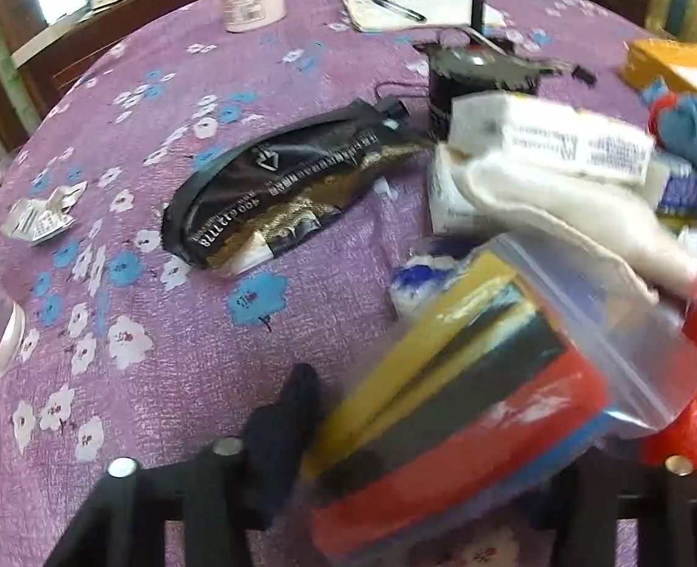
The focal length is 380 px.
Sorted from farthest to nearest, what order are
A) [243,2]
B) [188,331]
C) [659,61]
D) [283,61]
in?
[243,2]
[283,61]
[659,61]
[188,331]

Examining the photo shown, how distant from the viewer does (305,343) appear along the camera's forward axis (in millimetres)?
141

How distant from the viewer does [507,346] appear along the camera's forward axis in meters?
0.069

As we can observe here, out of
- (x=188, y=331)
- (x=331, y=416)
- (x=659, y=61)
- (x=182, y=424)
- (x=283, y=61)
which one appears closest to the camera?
(x=331, y=416)

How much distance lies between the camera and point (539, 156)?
0.352ft

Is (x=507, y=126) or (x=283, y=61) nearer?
(x=507, y=126)

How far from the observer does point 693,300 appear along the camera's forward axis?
0.260ft

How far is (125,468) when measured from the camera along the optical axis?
0.070 m

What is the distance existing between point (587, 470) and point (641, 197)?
117 mm

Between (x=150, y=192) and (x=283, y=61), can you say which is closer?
(x=150, y=192)

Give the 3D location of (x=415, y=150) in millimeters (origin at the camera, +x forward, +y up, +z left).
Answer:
(158, 59, -29)

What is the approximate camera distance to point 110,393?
0.450 ft

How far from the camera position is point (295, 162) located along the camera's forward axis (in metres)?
0.157

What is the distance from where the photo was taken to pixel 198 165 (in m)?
0.221

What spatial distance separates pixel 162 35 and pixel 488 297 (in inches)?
23.75

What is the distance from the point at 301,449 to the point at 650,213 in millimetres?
125

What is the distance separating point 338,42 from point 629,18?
9.901 feet

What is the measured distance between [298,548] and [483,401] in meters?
0.080

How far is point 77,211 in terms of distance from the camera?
0.724 ft

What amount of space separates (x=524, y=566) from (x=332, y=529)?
0.062 meters

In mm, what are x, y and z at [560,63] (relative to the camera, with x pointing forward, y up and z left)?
(261, 202, -187)

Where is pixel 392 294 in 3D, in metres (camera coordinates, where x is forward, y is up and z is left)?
(0.120, -0.004, -0.014)

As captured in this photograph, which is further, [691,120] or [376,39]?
[376,39]
